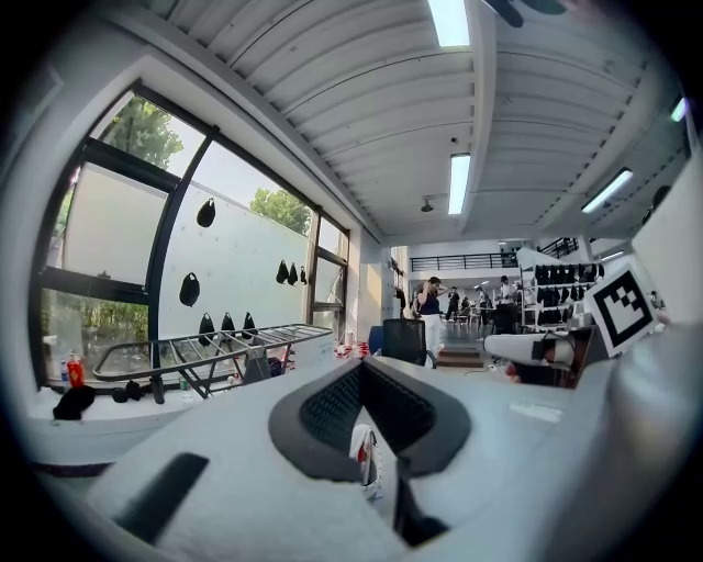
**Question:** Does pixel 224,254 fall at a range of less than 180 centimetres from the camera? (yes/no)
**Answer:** Yes.

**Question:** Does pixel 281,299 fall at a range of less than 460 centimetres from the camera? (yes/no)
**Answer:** Yes.

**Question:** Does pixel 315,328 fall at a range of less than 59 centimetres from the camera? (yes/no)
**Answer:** No.

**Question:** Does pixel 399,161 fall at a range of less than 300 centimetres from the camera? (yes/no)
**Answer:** Yes.

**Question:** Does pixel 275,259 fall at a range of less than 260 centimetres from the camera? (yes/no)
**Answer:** Yes.

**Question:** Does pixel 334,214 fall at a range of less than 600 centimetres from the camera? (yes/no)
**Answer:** Yes.

